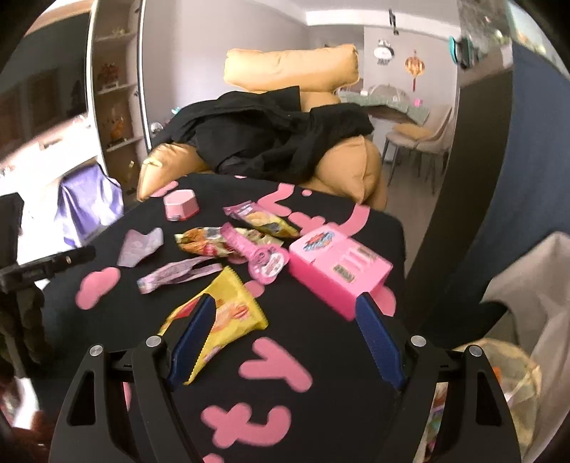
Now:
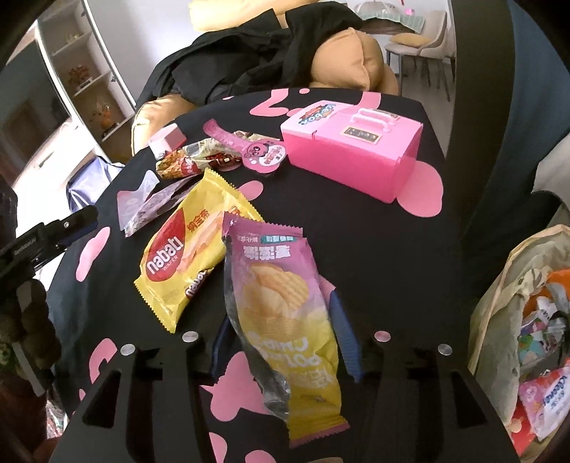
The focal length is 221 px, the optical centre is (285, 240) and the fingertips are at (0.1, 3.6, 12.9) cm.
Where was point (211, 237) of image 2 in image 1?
[224, 322]
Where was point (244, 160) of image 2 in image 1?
[250, 265]
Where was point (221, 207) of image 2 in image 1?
[233, 300]
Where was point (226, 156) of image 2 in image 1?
[237, 252]
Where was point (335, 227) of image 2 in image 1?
[312, 331]
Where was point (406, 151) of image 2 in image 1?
[373, 288]
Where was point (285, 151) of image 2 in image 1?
[284, 262]
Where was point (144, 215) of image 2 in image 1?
[162, 280]
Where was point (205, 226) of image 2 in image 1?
[219, 311]
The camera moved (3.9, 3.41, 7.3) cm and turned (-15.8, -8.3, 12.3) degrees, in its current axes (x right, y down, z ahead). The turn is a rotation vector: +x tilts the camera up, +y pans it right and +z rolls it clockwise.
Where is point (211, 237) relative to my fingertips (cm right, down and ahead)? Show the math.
Same point in image 1: (224, 322)
Lens distortion: small
With the camera's turn undone = (224, 322) rotated by (15.8, 8.3, -12.3) degrees = (271, 264)
Shift in x = 271 - 211 = 60 px
Pixels from centre = 271 - 285 = -14 px
Depth = (focal length * move right - pixels from centre * move ahead) / shift = (221 * 3.9 - (-14) * 7.3) / 60 = (861.9 - (-102.2)) / 60 = 964.1 / 60 = 16.1 cm
Right of the camera ~ -5.6 cm
Down from the camera ~ -0.2 cm
From the fingertips = (right, down, depth) - fingertips = (-5.6, -0.2, 16.1) - (0.1, 3.6, 12.9) = (-5.7, -3.8, 3.2) cm
Between the fingers? no
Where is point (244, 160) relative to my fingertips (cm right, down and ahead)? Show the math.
Same point in image 1: (250, 265)
Lens distortion: too large to triangulate
Depth ~ 20.1 cm
Right of the camera ~ -4.0 cm
Down from the camera ~ -7.7 cm
From the fingertips = (right, down, depth) - fingertips = (-4.0, -7.7, 20.1) - (0.1, 3.6, 12.9) = (-4.1, -11.3, 7.2) cm
Between the fingers? no
